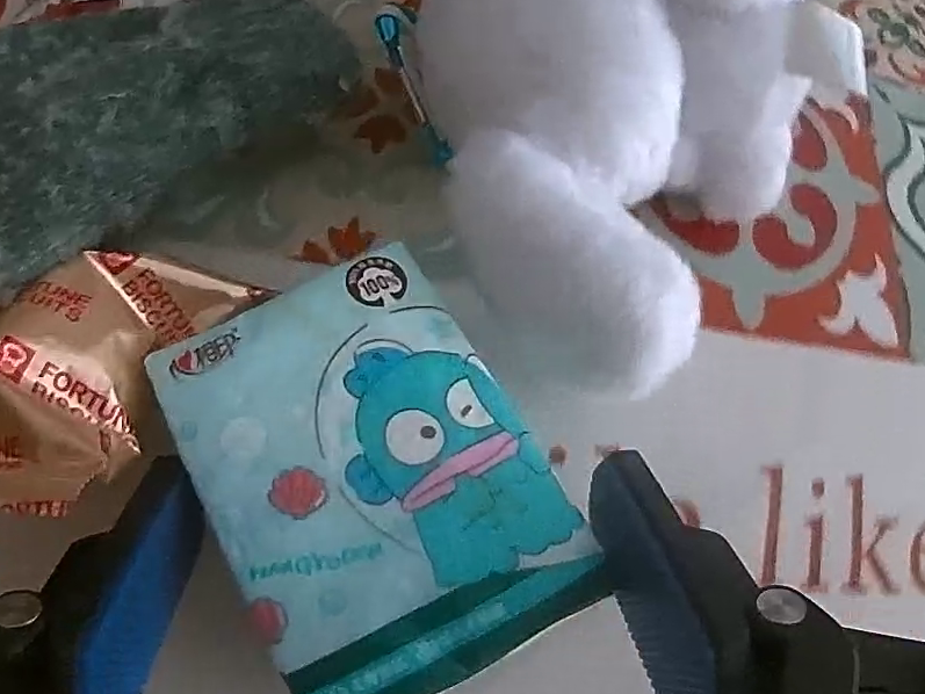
Is the breadth of the tissue pack at pixel (394,523) smaller than 0.1 m?
A: No
B: Yes
B: Yes
How far off is the orange packet at pixel (26,409) from the tissue pack at pixel (394,523)?
A: 0.06 m
B: 0.04 m
C: 0.03 m
A: 0.06 m
